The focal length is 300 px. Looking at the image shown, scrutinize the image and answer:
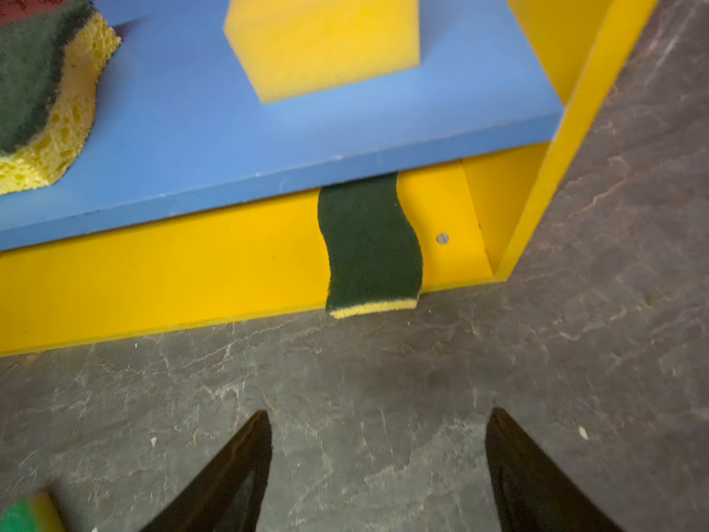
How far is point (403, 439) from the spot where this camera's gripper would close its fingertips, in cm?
11.6

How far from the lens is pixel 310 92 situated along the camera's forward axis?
130 mm

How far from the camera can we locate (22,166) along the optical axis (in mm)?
134

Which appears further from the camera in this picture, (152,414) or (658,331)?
(152,414)

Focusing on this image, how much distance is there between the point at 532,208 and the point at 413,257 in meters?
0.084

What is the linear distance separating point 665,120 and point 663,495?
27.4 cm

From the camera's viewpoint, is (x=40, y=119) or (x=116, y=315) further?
(x=116, y=315)

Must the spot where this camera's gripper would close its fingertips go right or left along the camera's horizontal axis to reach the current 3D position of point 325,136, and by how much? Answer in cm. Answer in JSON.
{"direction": "left", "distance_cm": 1.8}

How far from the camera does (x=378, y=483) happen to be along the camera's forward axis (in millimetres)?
188

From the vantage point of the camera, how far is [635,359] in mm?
180

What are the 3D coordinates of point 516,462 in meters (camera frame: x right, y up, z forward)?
(0.042, -0.047, 0.075)

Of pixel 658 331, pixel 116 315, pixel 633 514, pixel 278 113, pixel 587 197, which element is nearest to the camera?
pixel 278 113

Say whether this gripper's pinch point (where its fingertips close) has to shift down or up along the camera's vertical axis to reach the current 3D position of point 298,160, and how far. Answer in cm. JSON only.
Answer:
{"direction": "up", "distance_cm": 8.7}

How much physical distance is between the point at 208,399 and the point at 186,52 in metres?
0.216

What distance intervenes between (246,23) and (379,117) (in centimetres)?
5.6

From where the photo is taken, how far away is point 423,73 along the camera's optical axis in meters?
0.119

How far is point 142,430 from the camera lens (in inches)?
9.40

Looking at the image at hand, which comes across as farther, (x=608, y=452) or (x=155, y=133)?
(x=608, y=452)

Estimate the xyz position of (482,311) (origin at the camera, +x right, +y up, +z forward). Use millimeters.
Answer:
(95, -31, 215)

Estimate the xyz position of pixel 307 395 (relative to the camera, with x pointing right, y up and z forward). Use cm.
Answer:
(-3.3, -8.7, 22.1)

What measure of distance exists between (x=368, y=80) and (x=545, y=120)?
0.233 feet

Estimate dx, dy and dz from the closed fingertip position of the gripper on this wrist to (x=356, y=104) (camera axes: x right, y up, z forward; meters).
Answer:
(-0.006, 0.110, 0.025)

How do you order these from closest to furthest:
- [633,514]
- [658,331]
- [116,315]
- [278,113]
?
[278,113] < [633,514] < [658,331] < [116,315]

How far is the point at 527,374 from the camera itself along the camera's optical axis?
0.630 ft

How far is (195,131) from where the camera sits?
0.137 meters

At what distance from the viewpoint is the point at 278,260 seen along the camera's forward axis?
0.855 feet

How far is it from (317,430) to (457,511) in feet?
0.320
